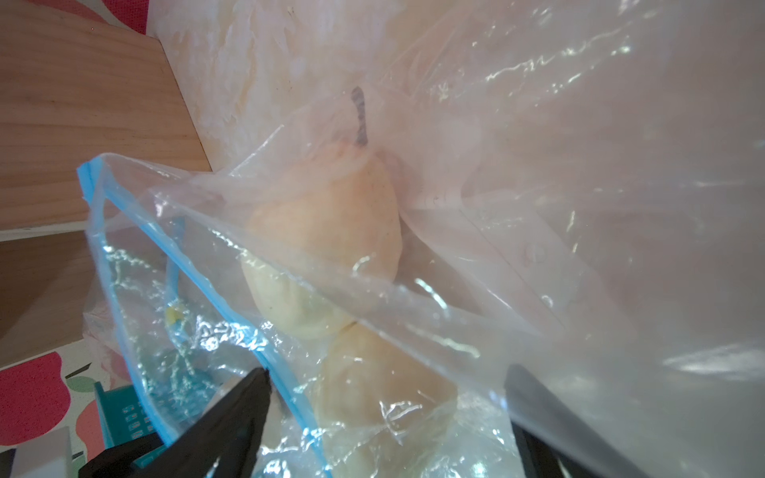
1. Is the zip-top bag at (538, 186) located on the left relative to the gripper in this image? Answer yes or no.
No
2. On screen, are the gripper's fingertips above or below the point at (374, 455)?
The gripper's fingertips appear above the point at (374, 455) in the image.
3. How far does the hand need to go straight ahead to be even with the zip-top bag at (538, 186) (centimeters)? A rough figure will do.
The approach depth from the fingertips to the zip-top bag at (538, 186) is about 4 cm.
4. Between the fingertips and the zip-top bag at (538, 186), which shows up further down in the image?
In the image, the fingertips appear further down.
